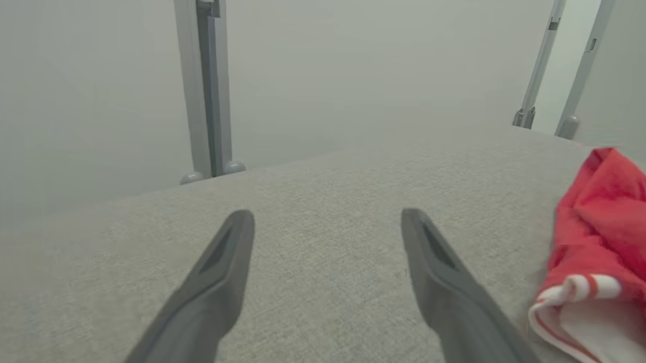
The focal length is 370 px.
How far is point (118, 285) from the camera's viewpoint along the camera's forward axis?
179mm

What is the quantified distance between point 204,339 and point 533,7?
1165mm

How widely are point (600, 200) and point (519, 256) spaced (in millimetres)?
77

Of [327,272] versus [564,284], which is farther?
[327,272]

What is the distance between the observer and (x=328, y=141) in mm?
738

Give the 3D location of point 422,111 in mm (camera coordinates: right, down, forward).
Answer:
(233, -164, 869)

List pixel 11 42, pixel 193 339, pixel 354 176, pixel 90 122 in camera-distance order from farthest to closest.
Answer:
1. pixel 90 122
2. pixel 11 42
3. pixel 354 176
4. pixel 193 339

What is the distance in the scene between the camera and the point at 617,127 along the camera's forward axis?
0.958 m

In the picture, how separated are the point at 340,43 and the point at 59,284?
0.588m

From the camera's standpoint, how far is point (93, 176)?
50.5 cm

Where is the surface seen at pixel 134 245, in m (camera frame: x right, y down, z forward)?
(-0.107, 0.037, 0.212)

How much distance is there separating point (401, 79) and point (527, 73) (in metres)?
0.540

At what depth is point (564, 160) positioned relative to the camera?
37.7 cm

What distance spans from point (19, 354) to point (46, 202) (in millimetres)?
417

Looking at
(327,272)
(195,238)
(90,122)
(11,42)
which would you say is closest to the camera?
(327,272)

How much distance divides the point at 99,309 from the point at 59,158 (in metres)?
0.398

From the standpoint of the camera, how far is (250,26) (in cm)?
56.3

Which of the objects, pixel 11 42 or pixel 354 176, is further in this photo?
pixel 11 42

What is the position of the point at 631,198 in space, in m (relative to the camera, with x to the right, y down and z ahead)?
(0.200, 0.011, 0.230)

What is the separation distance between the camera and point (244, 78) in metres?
0.591

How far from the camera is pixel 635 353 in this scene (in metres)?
0.135

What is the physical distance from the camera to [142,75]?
497mm
